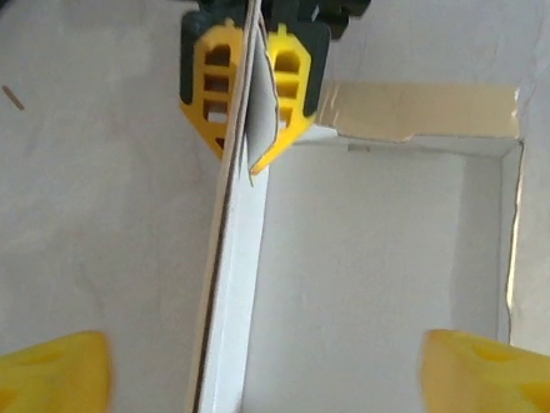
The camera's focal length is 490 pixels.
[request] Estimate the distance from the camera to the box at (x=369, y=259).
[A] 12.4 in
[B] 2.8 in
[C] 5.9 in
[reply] [A] 12.4 in
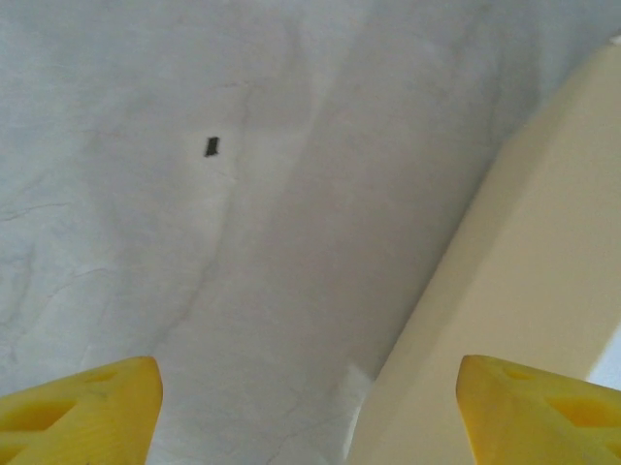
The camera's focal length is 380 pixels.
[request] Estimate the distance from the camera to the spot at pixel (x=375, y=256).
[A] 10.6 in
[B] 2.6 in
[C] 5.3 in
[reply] [A] 10.6 in
